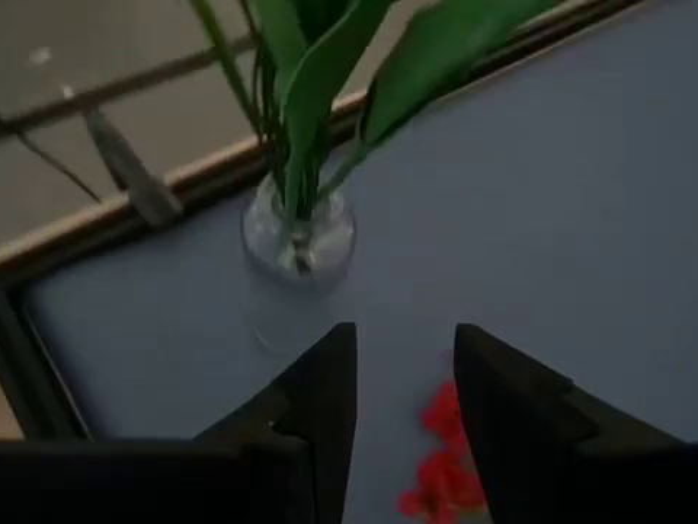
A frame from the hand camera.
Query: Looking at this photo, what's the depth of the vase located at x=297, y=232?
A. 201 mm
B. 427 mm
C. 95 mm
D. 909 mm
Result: A
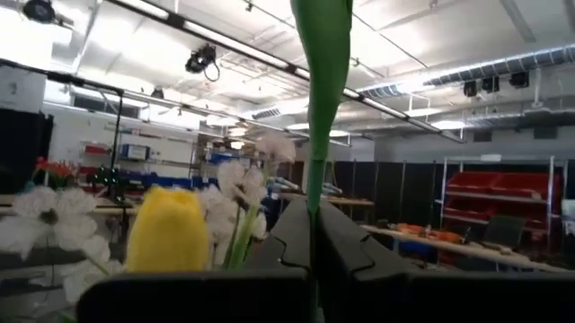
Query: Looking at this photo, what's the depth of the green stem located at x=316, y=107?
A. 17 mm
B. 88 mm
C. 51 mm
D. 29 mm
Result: B
